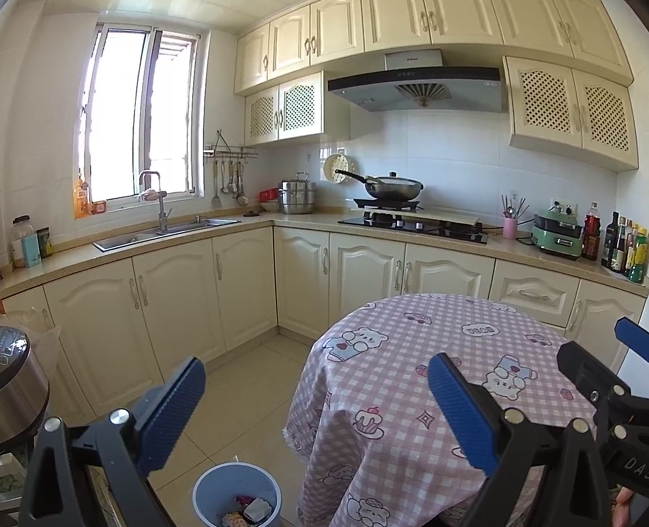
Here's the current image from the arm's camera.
Is pixel 98,273 more remote from the camera than pixel 253,359?
[a] No [b] Yes
a
I'm wondering how far pixel 201,417 is from pixel 98,273.
[a] 37.8 cm [b] 167.9 cm [c] 79.7 cm
c
From this vantage point, how far off is pixel 424,214?
[a] 246.1 cm [b] 124.2 cm
b
Please report the distance between the lens and pixel 507,414.
[a] 6.7 cm [b] 10.8 cm
a
